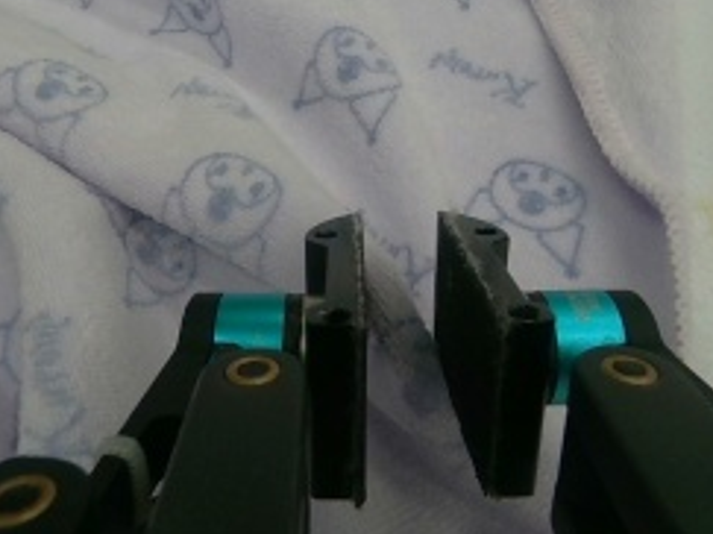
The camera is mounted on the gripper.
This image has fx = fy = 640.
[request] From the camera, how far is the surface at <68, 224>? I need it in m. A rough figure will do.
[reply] 0.13 m
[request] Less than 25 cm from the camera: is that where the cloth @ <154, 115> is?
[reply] yes
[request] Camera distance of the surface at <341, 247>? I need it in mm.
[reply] 94 mm
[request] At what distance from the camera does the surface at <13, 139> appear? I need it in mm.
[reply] 150 mm
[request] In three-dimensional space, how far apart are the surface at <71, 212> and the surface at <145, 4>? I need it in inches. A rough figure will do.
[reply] 3 in
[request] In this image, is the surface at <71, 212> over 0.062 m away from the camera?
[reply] yes
